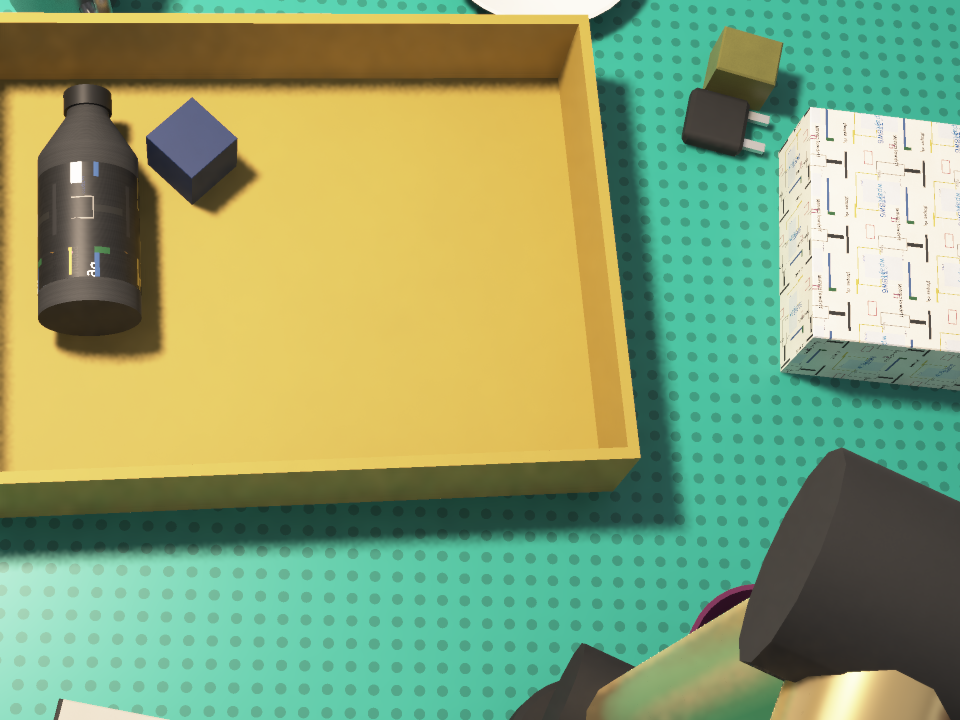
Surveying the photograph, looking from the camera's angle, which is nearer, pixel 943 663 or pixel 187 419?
pixel 943 663

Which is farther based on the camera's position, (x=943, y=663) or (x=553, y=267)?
(x=553, y=267)

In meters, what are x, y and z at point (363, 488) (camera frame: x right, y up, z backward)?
(-0.070, -0.077, -1.047)

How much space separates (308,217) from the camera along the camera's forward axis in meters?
1.132

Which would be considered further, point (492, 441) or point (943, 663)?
point (492, 441)

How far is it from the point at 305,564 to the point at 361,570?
0.034 m

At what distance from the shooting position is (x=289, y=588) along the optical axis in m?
1.052

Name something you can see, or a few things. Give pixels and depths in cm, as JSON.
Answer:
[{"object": "plug", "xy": [720, 123], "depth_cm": 118.8}, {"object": "bottle", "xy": [88, 222], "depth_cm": 104.3}]

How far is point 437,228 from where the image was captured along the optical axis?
1.143 meters

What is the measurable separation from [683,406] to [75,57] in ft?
1.480

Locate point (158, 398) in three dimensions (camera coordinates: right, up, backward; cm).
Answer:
(-19.9, -2.4, -107.7)

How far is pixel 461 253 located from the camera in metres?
1.140

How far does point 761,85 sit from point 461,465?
1.178 ft

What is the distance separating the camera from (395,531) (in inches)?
42.28

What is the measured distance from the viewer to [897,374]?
114.0 cm

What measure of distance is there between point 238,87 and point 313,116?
0.053 metres

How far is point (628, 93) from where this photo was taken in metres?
1.202

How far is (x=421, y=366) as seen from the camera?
1110 mm
